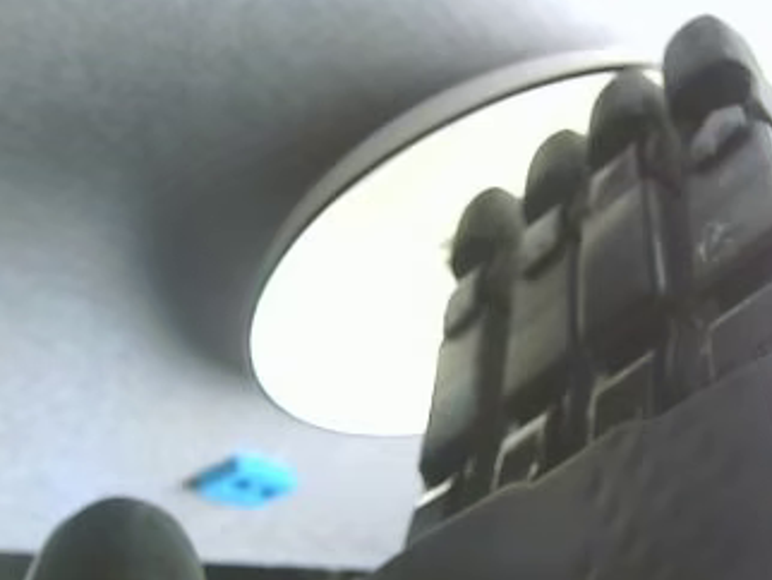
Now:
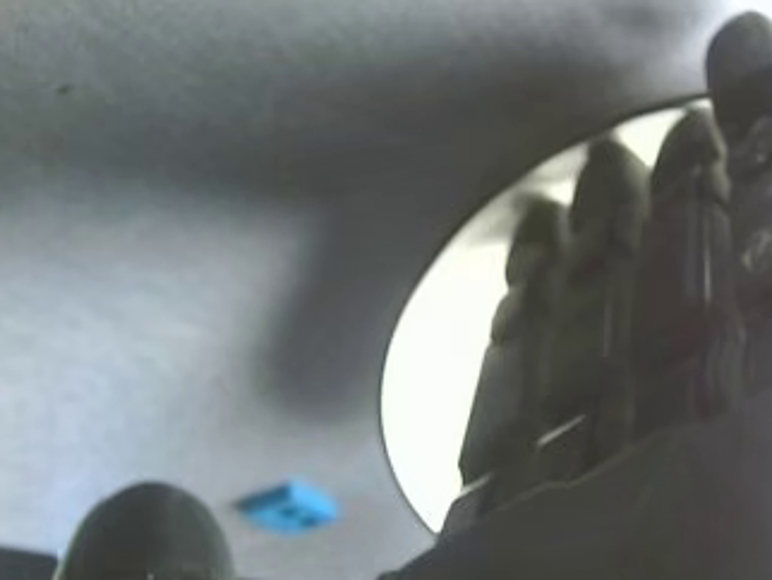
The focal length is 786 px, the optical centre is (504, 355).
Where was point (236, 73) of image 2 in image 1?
[31, 27]
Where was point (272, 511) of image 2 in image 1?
[225, 485]
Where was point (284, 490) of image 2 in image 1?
[232, 462]
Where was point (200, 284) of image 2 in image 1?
[72, 253]
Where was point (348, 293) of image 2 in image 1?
[230, 248]
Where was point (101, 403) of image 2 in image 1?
[15, 389]
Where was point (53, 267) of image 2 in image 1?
out of view
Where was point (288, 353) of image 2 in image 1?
[190, 318]
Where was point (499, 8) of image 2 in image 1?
out of view
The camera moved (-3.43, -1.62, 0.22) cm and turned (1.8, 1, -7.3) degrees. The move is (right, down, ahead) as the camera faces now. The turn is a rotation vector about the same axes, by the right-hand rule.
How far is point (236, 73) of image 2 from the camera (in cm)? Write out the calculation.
In image 1: (31, 27)
Lens distortion: small
Without the rotation = (31, 27) rotated by (-1.8, -1, 7.3) degrees = (63, -5)
Parallax in x = 63 − 236 = -173 px
Pixels from centre = 63 − 504 = -441 px
Depth = (focal length × move right − pixels from centre × move ahead) ÷ parallax = (786 × (-3.43) − (-441) × 0.22) ÷ (-173) = (-2695.98 − (-97.02)) ÷ (-173) = -2598.96 ÷ (-173) = 15.0 cm
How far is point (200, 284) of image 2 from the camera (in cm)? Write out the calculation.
In image 1: (72, 253)
Lens distortion: small
Without the rotation = (72, 253) rotated by (-1.8, -1, 7.3) degrees = (71, 222)
Parallax in x = 71 − 200 = -129 px
Pixels from centre = 71 − 504 = -433 px
Depth = (focal length × move right − pixels from centre × move ahead) ÷ parallax = (786 × (-3.43) − (-433) × 0.22) ÷ (-129) = (-2695.98 − (-95.26)) ÷ (-129) = -2600.72 ÷ (-129) = 20.2 cm
